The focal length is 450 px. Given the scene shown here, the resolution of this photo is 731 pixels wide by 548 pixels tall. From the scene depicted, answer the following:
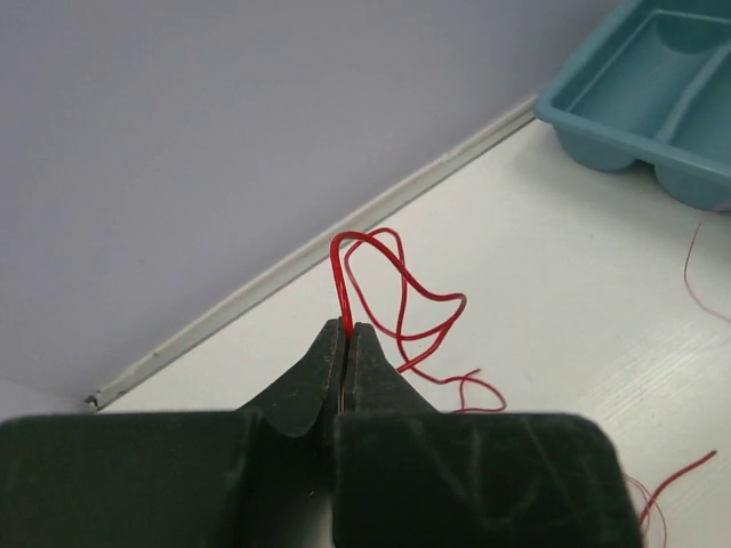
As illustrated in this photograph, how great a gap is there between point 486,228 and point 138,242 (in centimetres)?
41.4

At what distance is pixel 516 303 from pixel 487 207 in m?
0.15

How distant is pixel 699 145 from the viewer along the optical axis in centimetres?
52.3

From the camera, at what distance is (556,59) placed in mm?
644

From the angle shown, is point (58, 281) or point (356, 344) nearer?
point (356, 344)

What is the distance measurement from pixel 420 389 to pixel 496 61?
43.6 cm

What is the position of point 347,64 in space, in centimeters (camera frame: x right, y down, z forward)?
(-2.3, -23.3, 48.1)

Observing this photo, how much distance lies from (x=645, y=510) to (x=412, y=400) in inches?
16.29

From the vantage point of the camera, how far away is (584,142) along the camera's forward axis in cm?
52.6

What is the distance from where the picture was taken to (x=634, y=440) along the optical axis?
16.08 inches

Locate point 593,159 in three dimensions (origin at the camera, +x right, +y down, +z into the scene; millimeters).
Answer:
(276, -149, 545)

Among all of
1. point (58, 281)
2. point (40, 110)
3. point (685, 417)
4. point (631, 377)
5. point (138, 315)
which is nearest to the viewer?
point (40, 110)

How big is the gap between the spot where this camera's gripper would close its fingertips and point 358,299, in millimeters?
417

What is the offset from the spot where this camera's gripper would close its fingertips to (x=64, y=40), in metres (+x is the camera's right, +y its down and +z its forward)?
(-0.229, -0.201, 0.191)

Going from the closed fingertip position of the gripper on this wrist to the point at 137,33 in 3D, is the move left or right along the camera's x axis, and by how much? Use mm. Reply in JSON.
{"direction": "left", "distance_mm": 184}

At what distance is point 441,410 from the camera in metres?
0.47

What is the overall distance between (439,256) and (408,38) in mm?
254

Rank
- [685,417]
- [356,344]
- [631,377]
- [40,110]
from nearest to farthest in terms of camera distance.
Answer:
[356,344]
[40,110]
[685,417]
[631,377]

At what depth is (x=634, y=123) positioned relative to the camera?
1.858ft

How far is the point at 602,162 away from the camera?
1.768 feet

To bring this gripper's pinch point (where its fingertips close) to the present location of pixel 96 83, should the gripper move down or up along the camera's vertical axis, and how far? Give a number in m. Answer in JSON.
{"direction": "up", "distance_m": 0.181}

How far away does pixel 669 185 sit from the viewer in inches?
19.60

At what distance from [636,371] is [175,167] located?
50.9 cm

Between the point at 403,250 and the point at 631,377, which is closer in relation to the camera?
the point at 631,377

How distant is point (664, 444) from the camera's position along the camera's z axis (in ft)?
1.31

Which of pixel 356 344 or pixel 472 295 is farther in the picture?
pixel 472 295

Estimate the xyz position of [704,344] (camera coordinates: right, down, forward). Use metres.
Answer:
(0.329, 0.062, 0.433)
